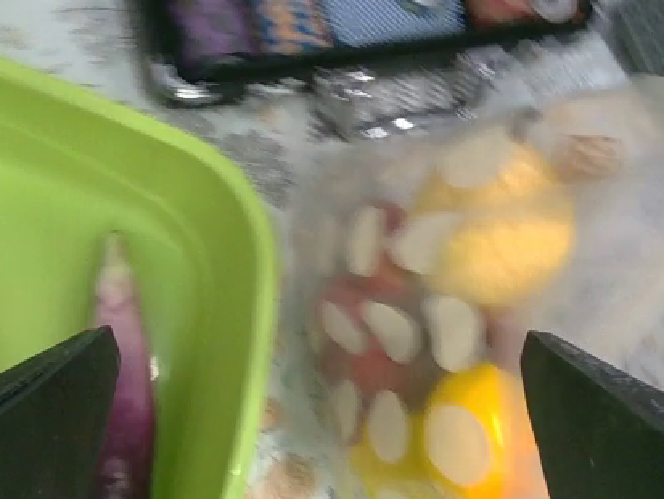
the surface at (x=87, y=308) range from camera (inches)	13.8
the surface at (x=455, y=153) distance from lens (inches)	11.1
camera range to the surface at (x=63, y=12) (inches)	14.9
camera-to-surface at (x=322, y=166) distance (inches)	16.3
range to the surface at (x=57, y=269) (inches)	13.8
